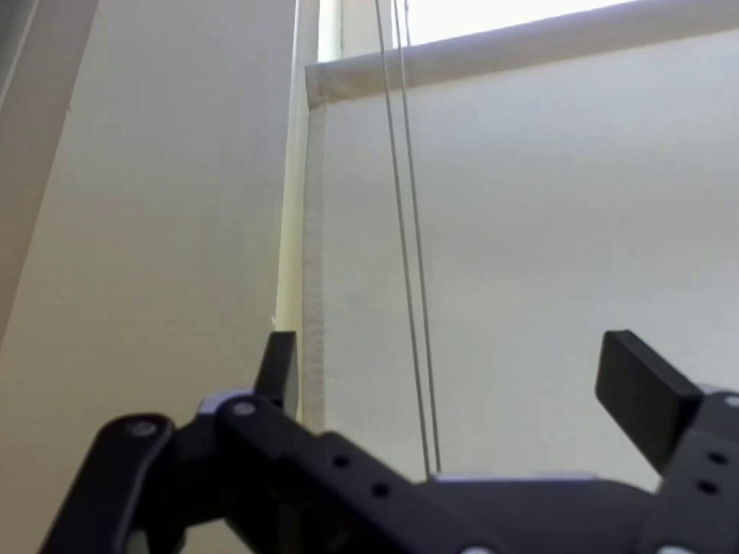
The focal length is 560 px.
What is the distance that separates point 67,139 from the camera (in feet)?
1.050

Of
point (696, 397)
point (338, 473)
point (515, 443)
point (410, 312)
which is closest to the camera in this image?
point (338, 473)

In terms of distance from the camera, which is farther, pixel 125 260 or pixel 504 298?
pixel 125 260

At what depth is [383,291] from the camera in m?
0.234

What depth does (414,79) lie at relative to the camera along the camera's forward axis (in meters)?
0.280

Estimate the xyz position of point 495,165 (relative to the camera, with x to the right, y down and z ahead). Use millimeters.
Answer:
(55, -49, 251)

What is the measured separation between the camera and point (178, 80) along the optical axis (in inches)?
12.84

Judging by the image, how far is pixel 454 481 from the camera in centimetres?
9.7

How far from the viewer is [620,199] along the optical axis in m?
0.232

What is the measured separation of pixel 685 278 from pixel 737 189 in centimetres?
4.4

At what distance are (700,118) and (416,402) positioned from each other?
16.8 centimetres

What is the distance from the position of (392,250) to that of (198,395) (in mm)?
103

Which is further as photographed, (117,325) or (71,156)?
(71,156)

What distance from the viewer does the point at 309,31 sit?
1.122 feet

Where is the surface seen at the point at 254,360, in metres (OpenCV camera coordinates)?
(-0.049, 0.036, 0.238)

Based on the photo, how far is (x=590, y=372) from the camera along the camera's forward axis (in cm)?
20.5

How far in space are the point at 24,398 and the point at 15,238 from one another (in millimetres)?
107

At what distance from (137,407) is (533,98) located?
223 mm

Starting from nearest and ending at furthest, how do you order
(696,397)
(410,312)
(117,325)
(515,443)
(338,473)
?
(338,473) → (696,397) → (515,443) → (410,312) → (117,325)

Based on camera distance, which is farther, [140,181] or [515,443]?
[140,181]

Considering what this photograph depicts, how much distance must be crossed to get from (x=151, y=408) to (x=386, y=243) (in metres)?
0.123

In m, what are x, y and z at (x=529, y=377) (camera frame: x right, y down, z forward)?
(0.058, 0.037, 0.209)

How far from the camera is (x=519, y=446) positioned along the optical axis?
199mm
